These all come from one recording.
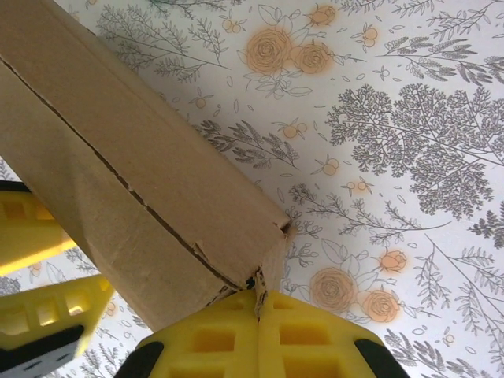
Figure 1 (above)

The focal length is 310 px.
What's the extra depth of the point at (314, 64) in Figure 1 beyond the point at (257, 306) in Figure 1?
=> 8 inches
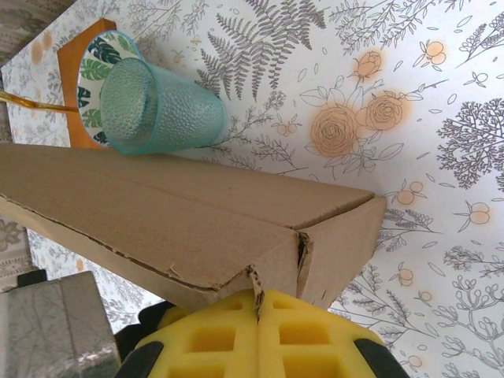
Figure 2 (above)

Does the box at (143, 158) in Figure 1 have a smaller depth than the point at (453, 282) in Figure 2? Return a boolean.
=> true
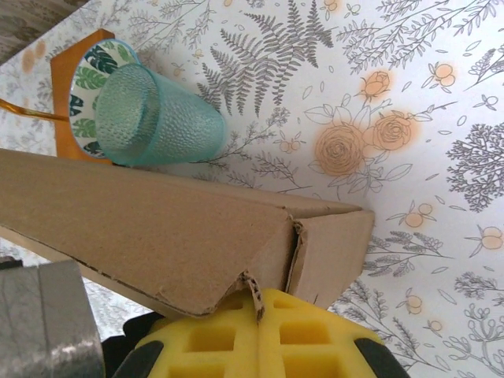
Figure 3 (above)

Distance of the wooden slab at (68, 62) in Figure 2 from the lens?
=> 17 inches
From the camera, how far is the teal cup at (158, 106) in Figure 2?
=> 9 inches
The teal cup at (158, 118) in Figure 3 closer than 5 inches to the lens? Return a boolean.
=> false
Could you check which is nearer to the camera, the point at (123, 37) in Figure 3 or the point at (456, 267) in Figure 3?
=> the point at (456, 267) in Figure 3
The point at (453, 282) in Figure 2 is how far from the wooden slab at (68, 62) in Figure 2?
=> 21 inches
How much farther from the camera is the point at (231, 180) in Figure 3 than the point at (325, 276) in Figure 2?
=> 6 inches
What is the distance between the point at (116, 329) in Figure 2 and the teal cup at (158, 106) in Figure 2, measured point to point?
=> 15 inches
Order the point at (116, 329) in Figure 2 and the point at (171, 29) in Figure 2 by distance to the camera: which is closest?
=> the point at (171, 29) in Figure 2
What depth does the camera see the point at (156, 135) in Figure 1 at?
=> 5 inches
